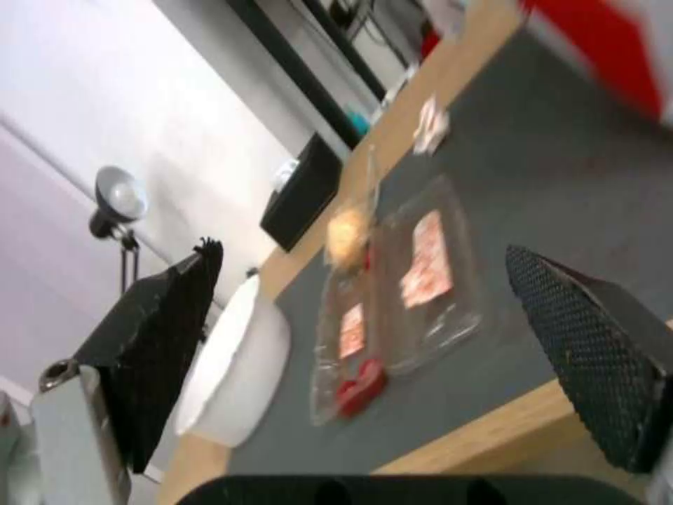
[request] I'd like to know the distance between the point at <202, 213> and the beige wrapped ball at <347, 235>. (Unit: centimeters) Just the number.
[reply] 68.6
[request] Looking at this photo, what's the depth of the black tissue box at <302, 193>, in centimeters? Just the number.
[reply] 83.4
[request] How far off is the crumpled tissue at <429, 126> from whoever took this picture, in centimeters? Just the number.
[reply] 49.1
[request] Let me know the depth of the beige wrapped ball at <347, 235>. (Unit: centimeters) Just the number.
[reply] 50.7
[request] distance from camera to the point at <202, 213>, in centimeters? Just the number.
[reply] 104.0
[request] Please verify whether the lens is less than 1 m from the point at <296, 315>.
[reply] yes
